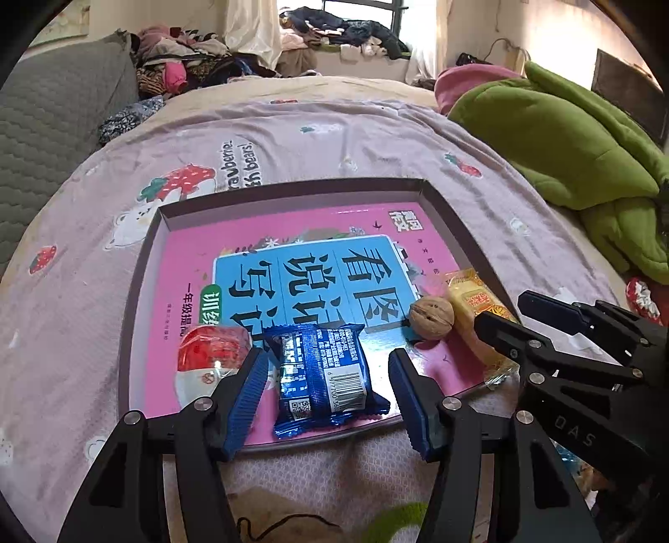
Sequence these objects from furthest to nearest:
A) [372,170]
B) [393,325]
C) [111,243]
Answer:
[372,170] > [111,243] > [393,325]

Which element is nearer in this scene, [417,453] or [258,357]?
[258,357]

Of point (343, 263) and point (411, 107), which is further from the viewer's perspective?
point (411, 107)

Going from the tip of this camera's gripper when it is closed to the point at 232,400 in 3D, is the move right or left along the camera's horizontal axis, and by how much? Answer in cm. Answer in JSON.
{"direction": "left", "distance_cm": 3.3}

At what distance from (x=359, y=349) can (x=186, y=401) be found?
106 mm

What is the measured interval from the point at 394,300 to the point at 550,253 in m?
0.26

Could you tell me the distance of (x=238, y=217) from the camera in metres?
0.25

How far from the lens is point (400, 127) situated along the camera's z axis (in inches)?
17.29

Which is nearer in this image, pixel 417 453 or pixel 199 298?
pixel 417 453

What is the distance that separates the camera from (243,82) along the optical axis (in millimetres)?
932

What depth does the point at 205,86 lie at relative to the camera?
1017 mm

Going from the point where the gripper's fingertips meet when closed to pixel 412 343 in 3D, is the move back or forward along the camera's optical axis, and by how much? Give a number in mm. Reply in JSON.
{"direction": "forward", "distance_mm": 55}

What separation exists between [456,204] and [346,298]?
0.21m

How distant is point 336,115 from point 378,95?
0.45 meters

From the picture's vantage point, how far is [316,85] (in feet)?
2.66

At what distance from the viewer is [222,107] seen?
494 mm

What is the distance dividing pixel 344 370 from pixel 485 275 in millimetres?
156

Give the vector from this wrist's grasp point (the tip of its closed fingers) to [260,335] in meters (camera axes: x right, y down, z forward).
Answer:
(-0.051, 0.001, 0.051)

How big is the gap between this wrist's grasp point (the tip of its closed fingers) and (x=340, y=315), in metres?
0.07

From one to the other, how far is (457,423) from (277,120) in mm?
549

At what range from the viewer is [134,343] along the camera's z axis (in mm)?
151

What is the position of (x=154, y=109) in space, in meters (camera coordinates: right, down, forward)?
(-0.751, -0.760, 0.712)

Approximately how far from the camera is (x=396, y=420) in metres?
0.13

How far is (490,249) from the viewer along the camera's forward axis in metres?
0.25

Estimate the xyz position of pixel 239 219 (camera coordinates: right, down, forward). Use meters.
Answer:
(-0.094, -0.069, 0.248)

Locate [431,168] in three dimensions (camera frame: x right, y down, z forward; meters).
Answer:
(0.154, -0.179, 0.343)

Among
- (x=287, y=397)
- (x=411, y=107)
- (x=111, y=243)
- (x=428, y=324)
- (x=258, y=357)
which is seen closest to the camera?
(x=258, y=357)
